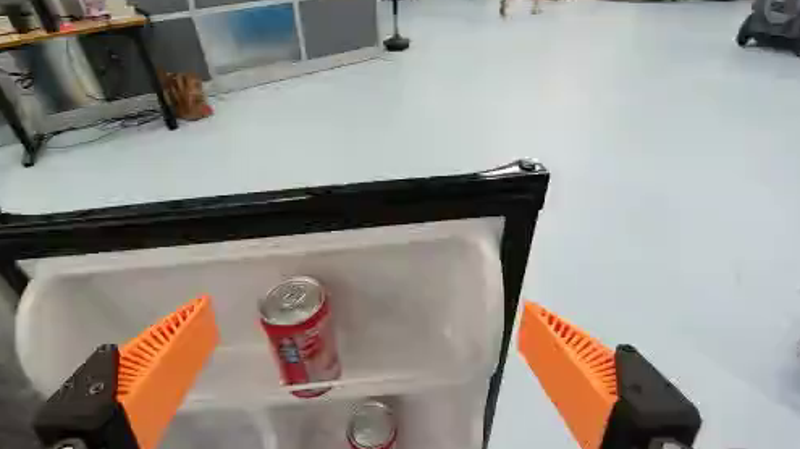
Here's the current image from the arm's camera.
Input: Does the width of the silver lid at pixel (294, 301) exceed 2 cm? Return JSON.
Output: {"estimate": true}
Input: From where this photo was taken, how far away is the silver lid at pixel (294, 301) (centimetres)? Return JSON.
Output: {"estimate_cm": 31.2}
